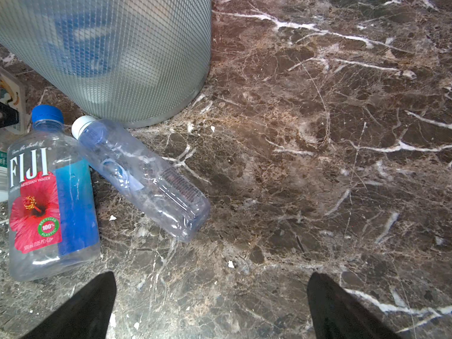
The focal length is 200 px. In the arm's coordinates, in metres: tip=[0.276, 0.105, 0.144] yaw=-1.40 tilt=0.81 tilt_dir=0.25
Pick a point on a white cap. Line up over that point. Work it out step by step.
White cap: pixel (83, 121)
Spot straight below the gripper: (217, 262)
Error right in the image ≈ -0.152 m
Error up in the image ≈ 0.144 m
Image right, in the arm's axes = (cos(yaw), sin(yaw)) = (cos(-1.40), sin(-1.40)) = (0.170, -0.985)
Image up, in the arm's axes = (-sin(yaw), cos(yaw)) = (0.985, 0.170)
Move = error right * image right + error up * image up = -0.152 * (0.170, -0.985) + 0.144 * (0.985, 0.170) = (0.116, 0.174) m
New position = tip + move = (0.276, 0.105) + (0.116, 0.174) = (0.392, 0.279) m
Distance to move = sqrt(0.116^2 + 0.174^2) = 0.209 m
Already lined up (within 0.02 m)? 0.209 >= 0.02, so no
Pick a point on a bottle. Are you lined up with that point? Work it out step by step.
Bottle: pixel (54, 226)
Spot straight below the gripper: (217, 262)
Error right in the image ≈ -0.145 m
Error up in the image ≈ 0.032 m
Image right, in the arm's axes = (cos(yaw), sin(yaw)) = (cos(-1.40), sin(-1.40)) = (0.170, -0.985)
Image up, in the arm's axes = (-sin(yaw), cos(yaw)) = (0.985, 0.170)
Move = error right * image right + error up * image up = -0.145 * (0.170, -0.985) + 0.032 * (0.985, 0.170) = (0.007, 0.148) m
New position = tip + move = (0.276, 0.105) + (0.007, 0.148) = (0.283, 0.253) m
Distance to move = sqrt(0.007^2 + 0.148^2) = 0.148 m
Lined up (within 0.02 m)? 0.148 >= 0.02, so no
